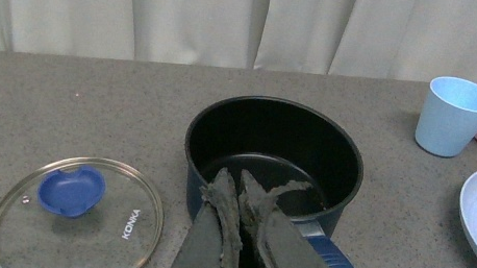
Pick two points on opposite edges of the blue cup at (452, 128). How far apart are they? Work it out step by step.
Actual size ~ 10.3 cm
Edge pixels: (444, 156), (467, 80)
Size in pixels = sqrt((467 - 444)**2 + (156 - 80)**2) = 79 px
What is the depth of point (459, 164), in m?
0.534
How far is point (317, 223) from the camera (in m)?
0.338
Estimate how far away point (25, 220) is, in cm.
41.7
